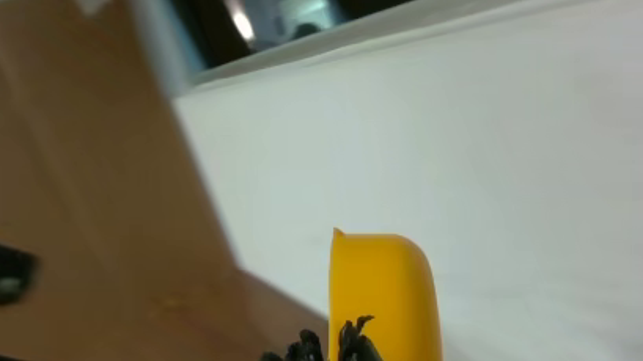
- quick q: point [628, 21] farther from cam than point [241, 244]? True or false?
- False
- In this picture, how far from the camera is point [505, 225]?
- Around 0.365 m
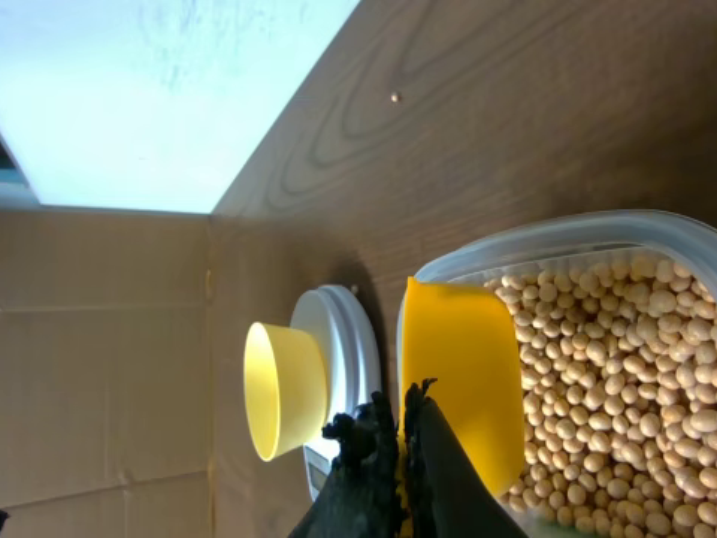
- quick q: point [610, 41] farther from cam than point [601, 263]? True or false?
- True
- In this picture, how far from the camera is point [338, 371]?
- Around 0.396 m
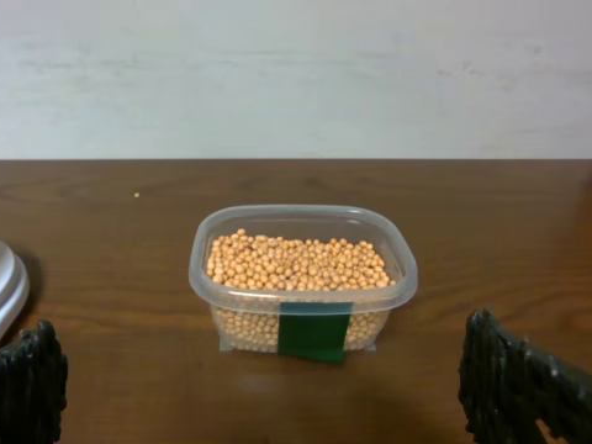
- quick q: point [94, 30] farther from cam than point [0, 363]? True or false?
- True
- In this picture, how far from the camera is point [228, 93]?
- Around 0.564 m
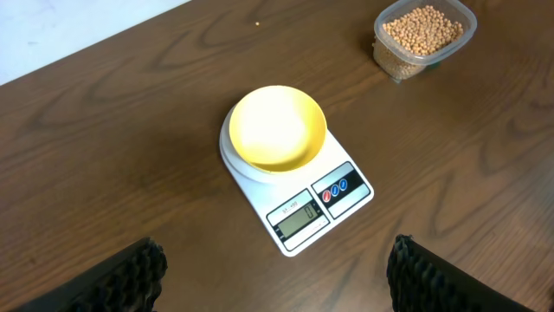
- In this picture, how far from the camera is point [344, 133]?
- Around 0.440 m
